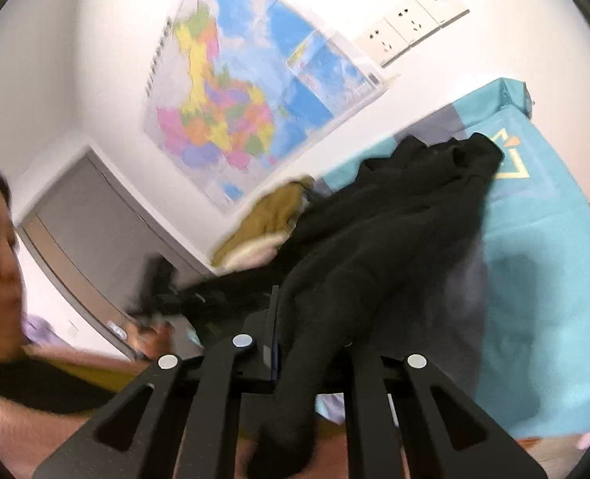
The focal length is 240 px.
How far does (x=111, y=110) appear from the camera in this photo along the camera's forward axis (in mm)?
944

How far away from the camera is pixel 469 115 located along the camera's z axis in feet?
1.150

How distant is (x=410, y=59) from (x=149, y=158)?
4.256 feet

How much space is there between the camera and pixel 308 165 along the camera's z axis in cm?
70.6

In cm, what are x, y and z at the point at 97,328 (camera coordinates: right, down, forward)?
(-145.4, 67.5, 126.9)

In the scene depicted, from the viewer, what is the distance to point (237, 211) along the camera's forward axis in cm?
108.5

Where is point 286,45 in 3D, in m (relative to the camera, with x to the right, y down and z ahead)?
(-0.015, -0.454, 0.437)

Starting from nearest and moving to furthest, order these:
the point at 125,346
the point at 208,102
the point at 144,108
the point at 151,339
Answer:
the point at 151,339 → the point at 208,102 → the point at 144,108 → the point at 125,346

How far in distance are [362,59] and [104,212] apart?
76.02 inches

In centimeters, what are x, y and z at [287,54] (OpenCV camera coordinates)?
(-1.5, -44.1, 45.7)

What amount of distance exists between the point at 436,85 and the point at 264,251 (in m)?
0.581

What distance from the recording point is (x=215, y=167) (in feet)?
3.008

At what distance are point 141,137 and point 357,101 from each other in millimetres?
1097

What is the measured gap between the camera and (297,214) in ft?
2.022

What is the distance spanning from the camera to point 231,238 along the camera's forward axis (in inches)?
31.55

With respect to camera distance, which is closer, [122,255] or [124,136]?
[124,136]

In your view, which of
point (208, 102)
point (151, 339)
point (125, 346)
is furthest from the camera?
point (125, 346)

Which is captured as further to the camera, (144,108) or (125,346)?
(125,346)

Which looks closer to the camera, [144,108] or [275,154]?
[275,154]

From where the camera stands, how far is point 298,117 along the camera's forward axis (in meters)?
0.590

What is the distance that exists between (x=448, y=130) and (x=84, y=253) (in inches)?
83.68

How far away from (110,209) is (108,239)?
237mm

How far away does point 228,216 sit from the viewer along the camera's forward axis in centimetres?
116.5
